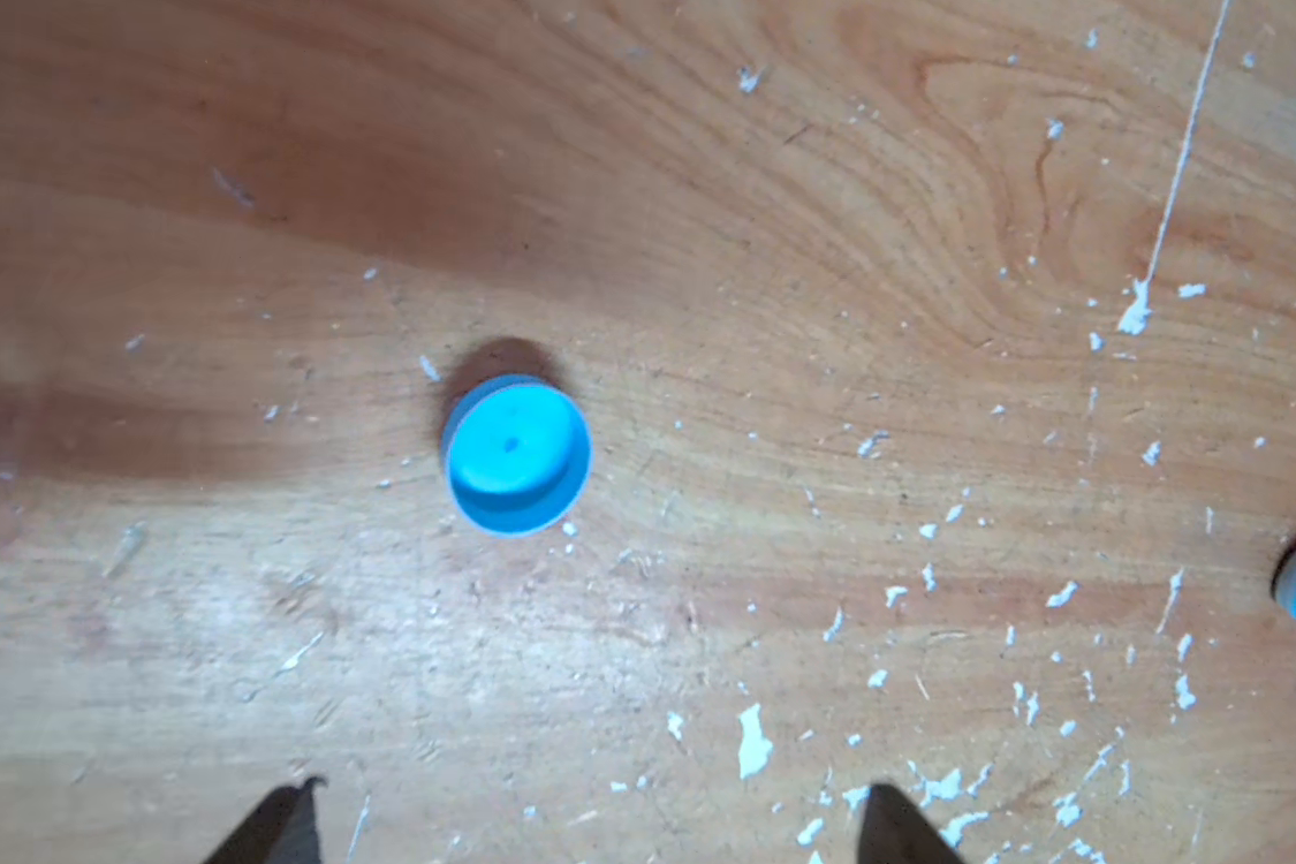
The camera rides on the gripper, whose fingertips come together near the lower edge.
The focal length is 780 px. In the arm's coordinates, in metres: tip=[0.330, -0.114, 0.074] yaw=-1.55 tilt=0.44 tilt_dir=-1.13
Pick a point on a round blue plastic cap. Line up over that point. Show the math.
Round blue plastic cap: pixel (517, 456)
Spot straight below the gripper: (460, 586)
Offset right in the image ~ 0.010 m
Offset up in the image ~ 0.024 m
Image right, in the arm's axes = (cos(yaw), sin(yaw)) = (cos(-1.55), sin(-1.55)) = (0.021, -1.000)
Image up, in the arm's axes = (-sin(yaw), cos(yaw)) = (1.000, 0.021)
Move = offset right * image right + offset up * image up = 0.010 * (0.021, -1.000) + 0.024 * (1.000, 0.021) = (0.024, -0.009) m
Goal = tip + move = (0.330, -0.114) + (0.024, -0.009) = (0.354, -0.123) m
Distance to move = sqrt(0.024**2 + (-0.009)**2) = 0.026 m
Lined up before moving (within 0.02 m)? 0.026 >= 0.02, so no
